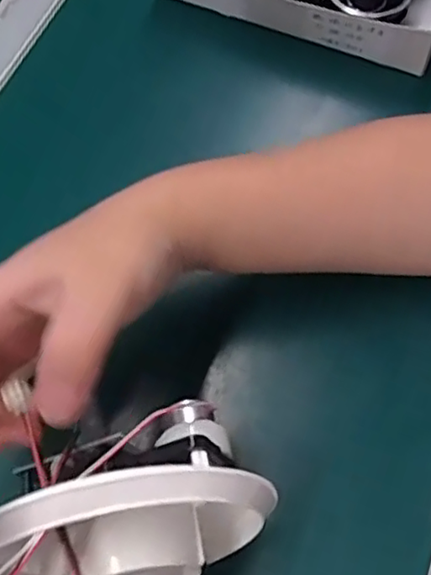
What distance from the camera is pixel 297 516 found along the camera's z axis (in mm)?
328

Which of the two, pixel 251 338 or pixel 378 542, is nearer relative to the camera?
pixel 378 542

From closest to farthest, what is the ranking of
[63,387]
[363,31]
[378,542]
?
[63,387]
[378,542]
[363,31]

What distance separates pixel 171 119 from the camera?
0.478 meters

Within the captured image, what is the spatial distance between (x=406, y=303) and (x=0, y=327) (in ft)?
0.688

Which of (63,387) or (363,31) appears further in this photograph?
(363,31)

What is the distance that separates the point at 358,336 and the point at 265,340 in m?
0.051

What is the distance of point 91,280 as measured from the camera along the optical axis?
9.45 inches

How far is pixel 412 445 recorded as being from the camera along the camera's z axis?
332 mm

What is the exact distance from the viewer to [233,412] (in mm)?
345

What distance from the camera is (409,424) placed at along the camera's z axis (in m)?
0.336

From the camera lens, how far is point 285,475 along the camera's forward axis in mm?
334

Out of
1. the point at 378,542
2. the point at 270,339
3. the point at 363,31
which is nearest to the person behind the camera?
the point at 378,542

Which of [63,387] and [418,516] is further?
[418,516]

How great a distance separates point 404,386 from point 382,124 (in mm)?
140

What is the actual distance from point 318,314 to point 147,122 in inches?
8.68

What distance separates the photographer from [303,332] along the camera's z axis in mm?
353

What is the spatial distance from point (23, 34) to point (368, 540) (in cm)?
39.6

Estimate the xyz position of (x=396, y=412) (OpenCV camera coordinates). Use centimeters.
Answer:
(9.8, 6.7, 33.9)

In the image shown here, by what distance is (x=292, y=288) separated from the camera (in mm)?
353

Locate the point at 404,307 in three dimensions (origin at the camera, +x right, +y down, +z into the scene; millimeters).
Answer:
(106, 11, 347)

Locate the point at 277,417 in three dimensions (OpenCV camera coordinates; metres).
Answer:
(0.034, 0.069, 0.341)

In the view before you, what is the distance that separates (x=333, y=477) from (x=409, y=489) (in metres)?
0.039
